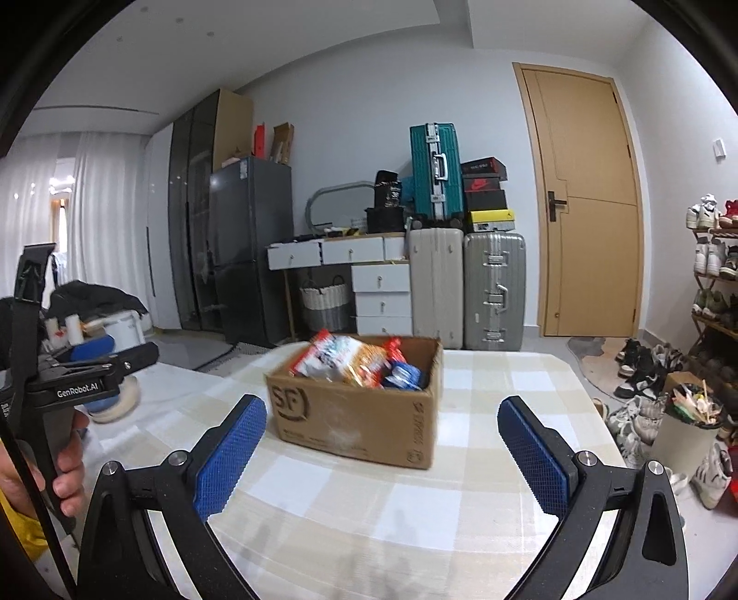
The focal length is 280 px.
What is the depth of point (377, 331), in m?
2.049
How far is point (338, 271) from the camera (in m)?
2.206
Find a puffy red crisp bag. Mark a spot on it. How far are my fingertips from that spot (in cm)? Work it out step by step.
Where the fingertips would meet: pixel (383, 397), depth ≈ 12.9 cm
Puffy red crisp bag: pixel (331, 357), depth ≈ 35.9 cm
Forward = object depth − fingertip depth = 35.9 − 12.9 = 23.0 cm
Right of the fingertips ≈ -6.5 cm
Down from the fingertips ≈ 1.3 cm
Straight-line distance = √(forward² + right² + down²) = √(23.0² + (-6.5)² + 1.3²) = 23.9 cm
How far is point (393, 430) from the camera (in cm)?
31.0
